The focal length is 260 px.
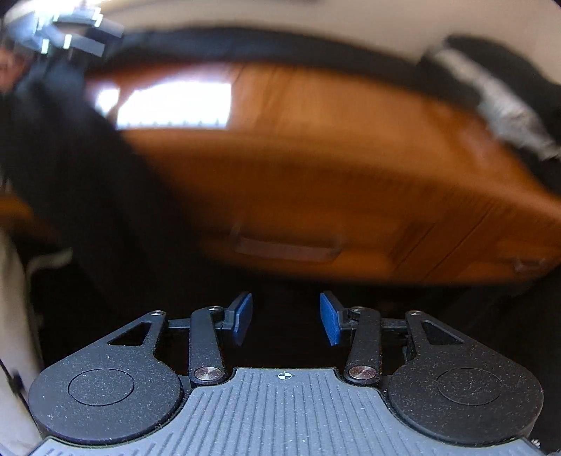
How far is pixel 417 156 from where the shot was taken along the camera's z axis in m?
0.165

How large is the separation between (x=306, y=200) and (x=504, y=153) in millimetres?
250

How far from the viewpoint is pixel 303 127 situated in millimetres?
161

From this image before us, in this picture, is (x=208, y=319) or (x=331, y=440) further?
(x=208, y=319)

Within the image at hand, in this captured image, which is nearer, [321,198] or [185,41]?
[321,198]

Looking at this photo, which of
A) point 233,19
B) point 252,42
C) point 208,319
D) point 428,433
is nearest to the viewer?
point 428,433

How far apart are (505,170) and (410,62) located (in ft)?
1.066

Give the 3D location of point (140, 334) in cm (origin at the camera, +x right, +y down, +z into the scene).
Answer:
(-4.9, 3.3, 7.4)

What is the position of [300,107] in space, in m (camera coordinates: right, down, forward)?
(0.011, -0.096, 0.178)

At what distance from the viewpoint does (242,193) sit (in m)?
0.177

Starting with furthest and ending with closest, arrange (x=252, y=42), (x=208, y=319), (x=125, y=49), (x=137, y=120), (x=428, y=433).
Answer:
(x=252, y=42) > (x=125, y=49) > (x=137, y=120) > (x=208, y=319) > (x=428, y=433)

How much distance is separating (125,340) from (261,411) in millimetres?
50

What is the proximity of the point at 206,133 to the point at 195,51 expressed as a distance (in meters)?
0.189

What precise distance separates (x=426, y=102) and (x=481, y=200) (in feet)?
0.467

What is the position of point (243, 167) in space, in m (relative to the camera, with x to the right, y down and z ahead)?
(-0.027, -0.044, 0.161)

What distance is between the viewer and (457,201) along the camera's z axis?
0.572 feet

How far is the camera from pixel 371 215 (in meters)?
0.192

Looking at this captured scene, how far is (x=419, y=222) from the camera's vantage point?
19.5 cm

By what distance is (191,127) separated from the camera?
14.8 cm

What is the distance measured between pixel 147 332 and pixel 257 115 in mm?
146

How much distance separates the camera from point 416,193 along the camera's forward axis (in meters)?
0.171

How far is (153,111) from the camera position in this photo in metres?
0.158
